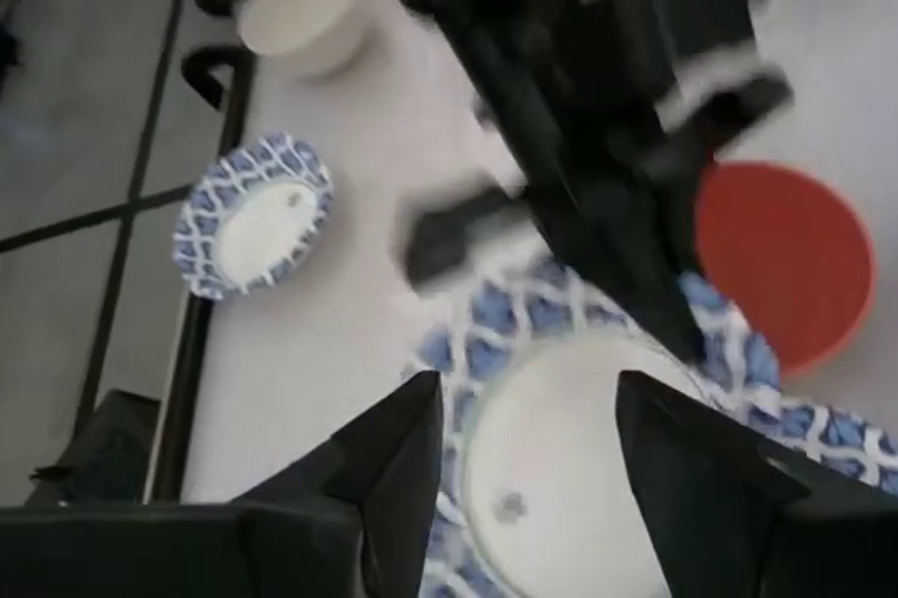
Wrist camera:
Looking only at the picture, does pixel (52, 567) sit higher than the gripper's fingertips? No.
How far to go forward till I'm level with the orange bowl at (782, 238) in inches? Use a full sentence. In the pointing direction, the distance still to close between the jaws and the orange bowl at (782, 238) is 10.5 inches.
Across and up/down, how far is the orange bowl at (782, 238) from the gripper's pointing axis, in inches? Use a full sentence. To line the gripper up with the orange bowl at (782, 238) in its own frame, it should move 7.8 inches right and 1.1 inches down.
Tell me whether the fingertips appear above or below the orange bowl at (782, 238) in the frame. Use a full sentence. In the frame, the fingertips are below the orange bowl at (782, 238).
